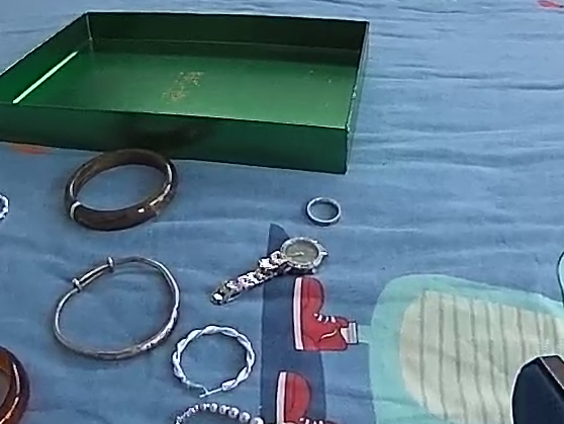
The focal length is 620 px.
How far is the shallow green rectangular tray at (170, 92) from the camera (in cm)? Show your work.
True size ≈ 30.7 cm
Edge pixels: (10, 66), (357, 98)
Apparent size = √((357 − 10)² + (98 − 66)²) = 348 px
Distance = focal length × true size ÷ apparent size = 620 × 30.7 ÷ 348 = 54.7 cm
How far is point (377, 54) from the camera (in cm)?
60.1
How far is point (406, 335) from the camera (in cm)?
30.1
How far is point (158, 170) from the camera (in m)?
0.427
